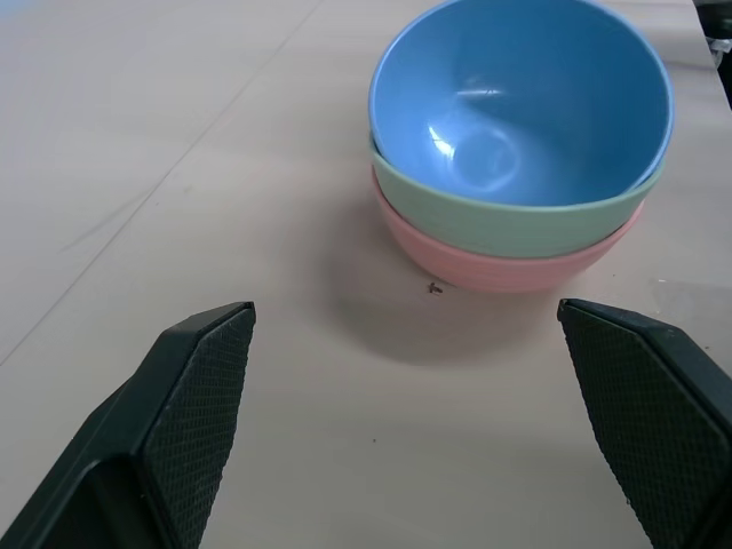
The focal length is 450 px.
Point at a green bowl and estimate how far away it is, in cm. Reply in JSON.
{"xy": [474, 225], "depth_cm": 17.6}
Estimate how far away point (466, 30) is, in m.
0.234
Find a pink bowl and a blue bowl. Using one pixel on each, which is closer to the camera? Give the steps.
Pink bowl: pixel (471, 271), depth ≈ 19.6 cm
Blue bowl: pixel (507, 102), depth ≈ 25.6 cm
Depths: 19.6 < 25.6
Closer to the camera: pink bowl
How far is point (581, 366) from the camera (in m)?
0.093
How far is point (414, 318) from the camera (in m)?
0.227
